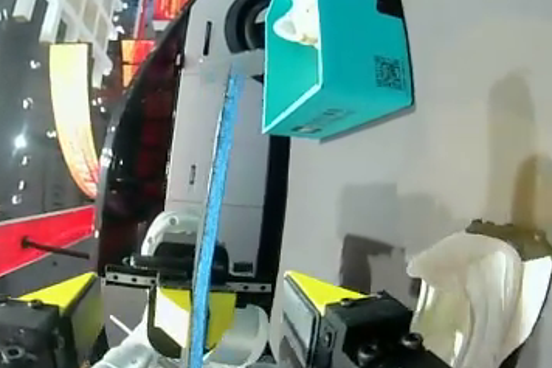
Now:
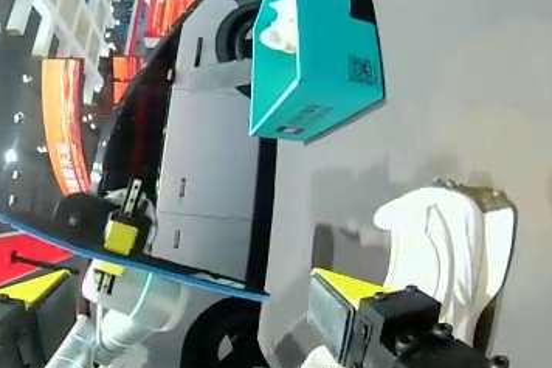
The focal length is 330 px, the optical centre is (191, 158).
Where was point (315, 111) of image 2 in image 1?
[336, 113]
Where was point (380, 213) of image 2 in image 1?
[415, 263]
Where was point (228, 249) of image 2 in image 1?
[239, 237]
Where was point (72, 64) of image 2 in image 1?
[80, 48]
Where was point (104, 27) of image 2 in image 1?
[112, 10]
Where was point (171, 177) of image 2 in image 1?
[181, 165]
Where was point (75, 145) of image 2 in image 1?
[84, 129]
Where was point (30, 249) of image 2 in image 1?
[41, 234]
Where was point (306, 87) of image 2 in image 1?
[328, 92]
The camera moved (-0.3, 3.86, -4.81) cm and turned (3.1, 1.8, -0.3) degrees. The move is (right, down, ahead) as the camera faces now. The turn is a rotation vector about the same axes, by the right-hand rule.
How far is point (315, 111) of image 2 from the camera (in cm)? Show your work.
Same point in image 1: (336, 113)
Lens distortion: too large to triangulate
Estimated depth ≈ 52.3 cm
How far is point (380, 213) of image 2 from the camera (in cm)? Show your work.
Same point in image 1: (415, 263)
Lens distortion: too large to triangulate
Estimated depth ≈ 22.7 cm
